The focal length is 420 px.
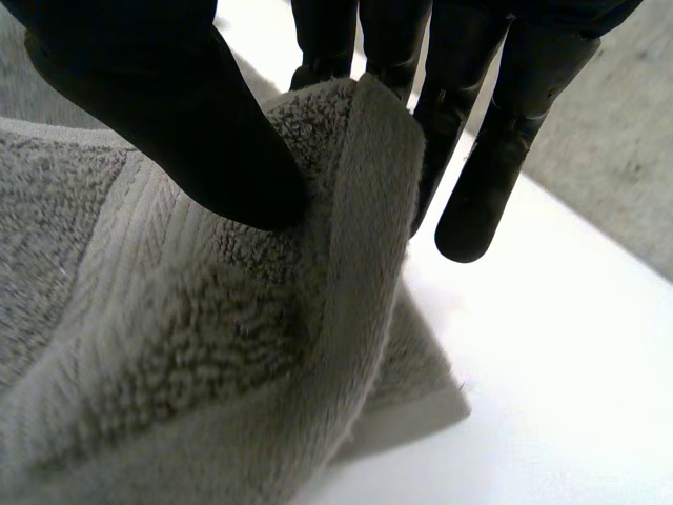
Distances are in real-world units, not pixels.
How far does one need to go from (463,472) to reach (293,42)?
1.743ft

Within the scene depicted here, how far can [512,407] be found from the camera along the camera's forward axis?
0.681ft

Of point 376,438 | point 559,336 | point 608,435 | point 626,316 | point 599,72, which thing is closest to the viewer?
point 376,438

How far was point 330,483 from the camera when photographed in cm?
14.4

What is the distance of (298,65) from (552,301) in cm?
36.6

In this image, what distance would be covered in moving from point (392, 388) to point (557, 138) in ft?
1.50

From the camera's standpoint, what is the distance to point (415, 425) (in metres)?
0.17

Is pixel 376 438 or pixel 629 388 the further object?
pixel 629 388

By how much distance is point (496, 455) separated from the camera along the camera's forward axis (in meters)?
0.18

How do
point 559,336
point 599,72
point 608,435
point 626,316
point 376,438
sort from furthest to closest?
1. point 599,72
2. point 626,316
3. point 559,336
4. point 608,435
5. point 376,438

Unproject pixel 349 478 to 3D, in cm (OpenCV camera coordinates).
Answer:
(0.6, 8.2, 14.7)

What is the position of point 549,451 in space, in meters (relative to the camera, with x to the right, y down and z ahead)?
(0.104, 0.097, 0.197)

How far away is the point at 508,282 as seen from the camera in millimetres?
298

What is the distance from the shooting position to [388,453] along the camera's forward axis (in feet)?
0.53

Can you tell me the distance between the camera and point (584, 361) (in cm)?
26.5

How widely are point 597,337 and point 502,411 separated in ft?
0.47

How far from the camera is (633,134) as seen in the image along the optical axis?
0.46 metres

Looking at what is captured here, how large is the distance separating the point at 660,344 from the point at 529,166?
0.27 meters

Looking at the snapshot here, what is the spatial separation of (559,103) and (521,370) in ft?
1.31

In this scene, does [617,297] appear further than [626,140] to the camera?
No

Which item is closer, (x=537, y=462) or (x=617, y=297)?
(x=537, y=462)

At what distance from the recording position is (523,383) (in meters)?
0.22

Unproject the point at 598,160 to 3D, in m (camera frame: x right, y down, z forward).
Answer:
(0.314, -0.105, 0.484)
